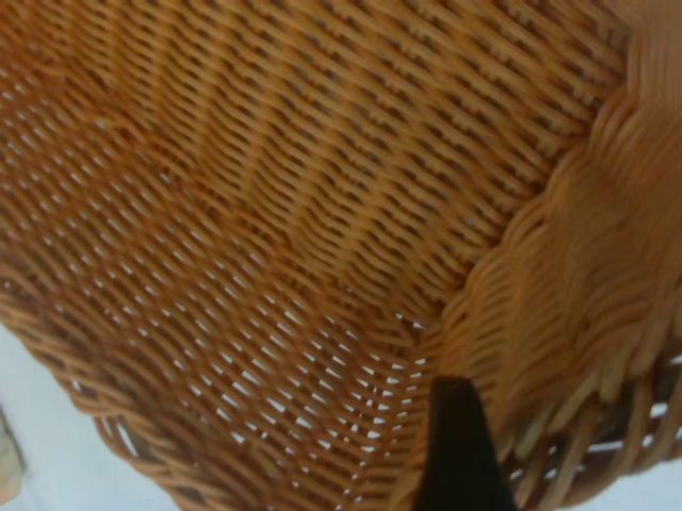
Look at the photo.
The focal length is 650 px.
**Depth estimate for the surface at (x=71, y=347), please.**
207mm.

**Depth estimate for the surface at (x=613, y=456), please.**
108mm.

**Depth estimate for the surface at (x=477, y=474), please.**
90mm.

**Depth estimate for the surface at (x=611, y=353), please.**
110mm.

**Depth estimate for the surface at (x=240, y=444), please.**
202mm.

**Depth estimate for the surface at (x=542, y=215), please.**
177mm.

